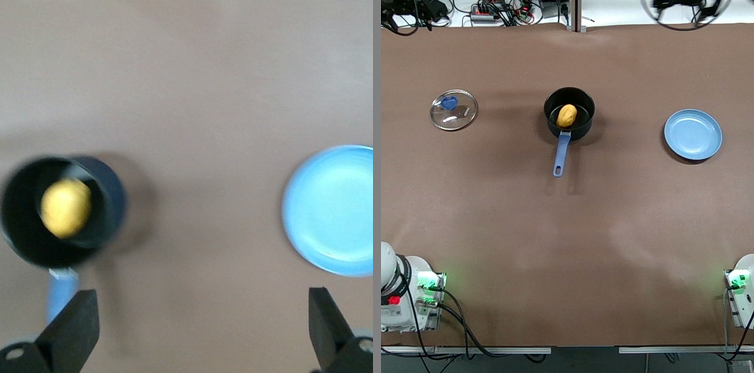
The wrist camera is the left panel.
The remaining forward travel before the fingers are even with the plate at (355,210) is 14.8 inches.
Relative to the gripper, the potato at (65,208) is on the left.
Only counting the approach direction, the potato at (65,208) is forward of the fingertip plane by 14.9 inches.
